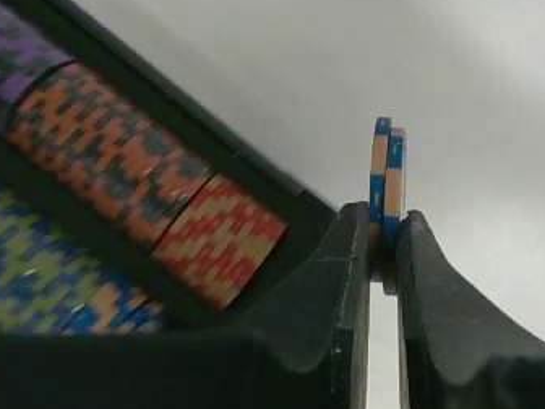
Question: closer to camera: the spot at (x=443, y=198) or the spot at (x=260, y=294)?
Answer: spot at (x=260, y=294)

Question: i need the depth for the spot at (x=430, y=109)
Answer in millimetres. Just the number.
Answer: 312

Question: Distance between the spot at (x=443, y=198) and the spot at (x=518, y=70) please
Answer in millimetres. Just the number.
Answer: 84

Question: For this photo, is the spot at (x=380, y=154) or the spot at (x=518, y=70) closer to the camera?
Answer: spot at (x=380, y=154)

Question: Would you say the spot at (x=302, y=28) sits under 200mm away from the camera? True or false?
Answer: false

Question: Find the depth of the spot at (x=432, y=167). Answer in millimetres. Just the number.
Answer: 308

